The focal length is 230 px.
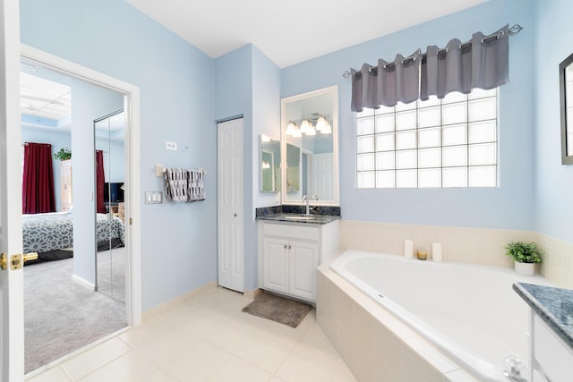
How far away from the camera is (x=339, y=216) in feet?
8.55

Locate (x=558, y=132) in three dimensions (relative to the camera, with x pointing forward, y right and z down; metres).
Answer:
(1.52, 1.81, -0.39)

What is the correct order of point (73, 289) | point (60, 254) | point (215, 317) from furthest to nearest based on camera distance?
point (60, 254)
point (73, 289)
point (215, 317)

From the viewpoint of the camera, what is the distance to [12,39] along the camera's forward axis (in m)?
0.77

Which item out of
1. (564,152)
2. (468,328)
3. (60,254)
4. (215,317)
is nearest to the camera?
(564,152)

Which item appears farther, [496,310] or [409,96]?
[409,96]

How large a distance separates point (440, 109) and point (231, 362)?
2.82 metres

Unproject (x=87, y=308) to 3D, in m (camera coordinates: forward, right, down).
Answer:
(2.24, -1.96, 1.15)

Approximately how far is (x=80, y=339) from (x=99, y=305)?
1.88 ft

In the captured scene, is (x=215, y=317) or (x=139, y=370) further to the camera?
(x=215, y=317)

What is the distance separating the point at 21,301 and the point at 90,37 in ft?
6.16

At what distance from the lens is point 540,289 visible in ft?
2.18

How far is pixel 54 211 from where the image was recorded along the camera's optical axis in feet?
18.3

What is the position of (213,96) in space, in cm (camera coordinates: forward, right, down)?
(276, -88, -115)

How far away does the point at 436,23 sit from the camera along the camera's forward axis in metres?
2.15

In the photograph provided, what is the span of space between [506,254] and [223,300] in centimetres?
262

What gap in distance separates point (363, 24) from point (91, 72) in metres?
2.40

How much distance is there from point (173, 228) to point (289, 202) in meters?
1.38

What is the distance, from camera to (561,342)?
0.51 metres

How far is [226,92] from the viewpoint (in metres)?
2.67

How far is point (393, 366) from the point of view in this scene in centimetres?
112

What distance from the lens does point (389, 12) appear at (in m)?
2.08

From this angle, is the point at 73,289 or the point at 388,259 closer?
the point at 388,259
